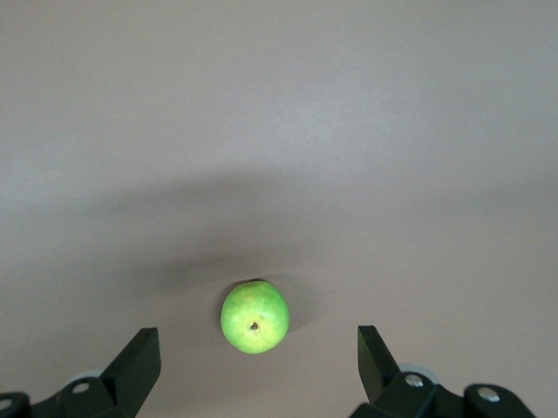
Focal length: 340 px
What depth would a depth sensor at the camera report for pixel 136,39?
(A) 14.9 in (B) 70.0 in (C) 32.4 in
(A)
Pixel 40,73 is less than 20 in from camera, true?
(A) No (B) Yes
(B)
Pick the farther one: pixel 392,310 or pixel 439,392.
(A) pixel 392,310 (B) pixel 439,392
(A)
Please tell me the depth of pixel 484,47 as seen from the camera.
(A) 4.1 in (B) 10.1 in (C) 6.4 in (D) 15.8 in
(D)
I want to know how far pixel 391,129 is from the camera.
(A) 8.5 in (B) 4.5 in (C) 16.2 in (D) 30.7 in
(C)
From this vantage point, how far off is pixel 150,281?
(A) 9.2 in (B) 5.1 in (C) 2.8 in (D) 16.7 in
(D)
